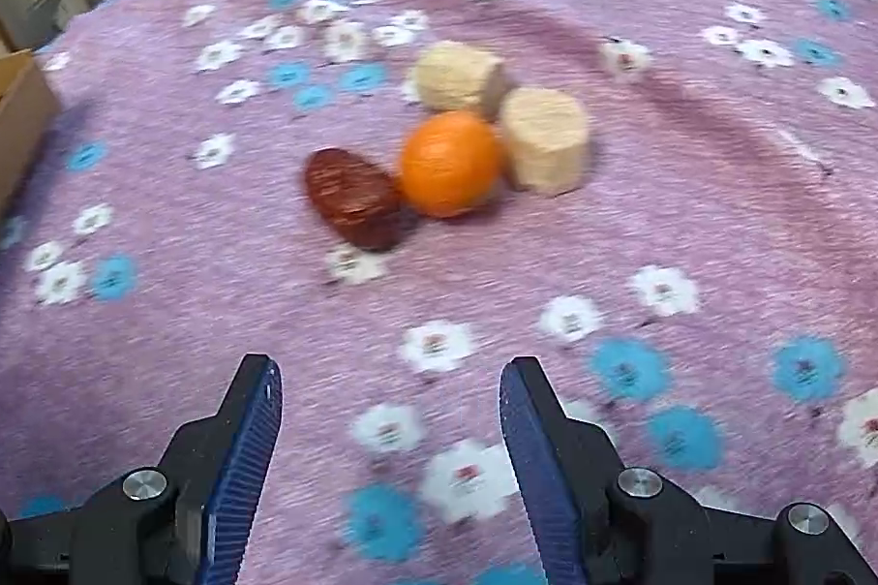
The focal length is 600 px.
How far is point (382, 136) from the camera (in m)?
0.244
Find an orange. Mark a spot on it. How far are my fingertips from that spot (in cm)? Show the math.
Where the fingertips would meet: pixel (391, 381), depth ≈ 12.9 cm
Orange: pixel (449, 165), depth ≈ 18.9 cm
Ahead = object depth - fingertip depth = 18.9 - 12.9 = 6.0 cm
Right of the fingertips ≈ 1.9 cm
Down from the fingertips ≈ -5.3 cm
Straight-line distance = sqrt(ahead^2 + right^2 + down^2) = sqrt(6.0^2 + 1.9^2 + (-5.3)^2) = 8.2 cm
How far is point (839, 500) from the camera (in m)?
0.114
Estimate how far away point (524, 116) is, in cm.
19.9
